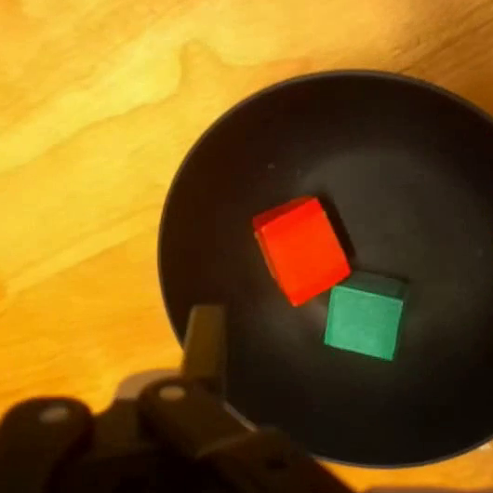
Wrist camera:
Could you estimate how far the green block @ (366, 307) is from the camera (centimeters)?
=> 32.7cm
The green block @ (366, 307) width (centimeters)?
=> 3.5cm
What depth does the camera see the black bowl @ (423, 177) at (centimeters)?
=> 31.3cm
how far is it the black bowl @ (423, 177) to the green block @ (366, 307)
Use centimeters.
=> 6.6cm
